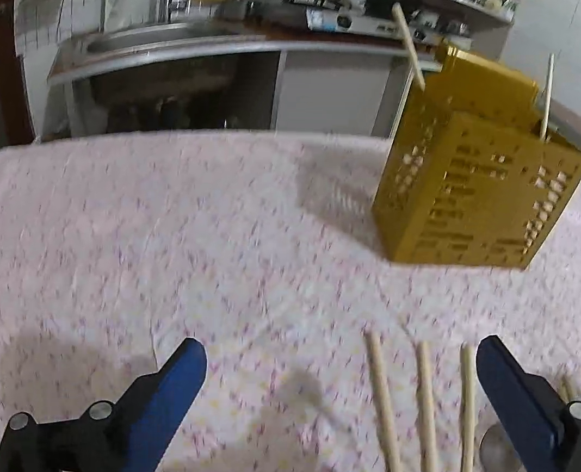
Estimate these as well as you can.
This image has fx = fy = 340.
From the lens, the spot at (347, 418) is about 16 cm away.
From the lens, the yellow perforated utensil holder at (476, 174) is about 20 cm away.
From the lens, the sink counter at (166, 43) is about 67 cm away.
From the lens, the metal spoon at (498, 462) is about 14 cm away.
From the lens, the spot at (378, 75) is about 117 cm away.
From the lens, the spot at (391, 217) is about 26 cm away.
